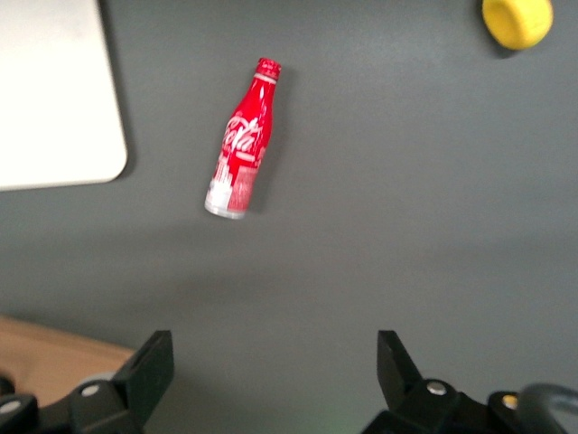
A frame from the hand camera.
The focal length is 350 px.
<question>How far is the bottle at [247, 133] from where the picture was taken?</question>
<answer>roughly 0.396 m</answer>
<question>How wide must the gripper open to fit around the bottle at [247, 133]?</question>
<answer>roughly 0.052 m</answer>
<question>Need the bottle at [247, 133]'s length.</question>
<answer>roughly 0.188 m</answer>
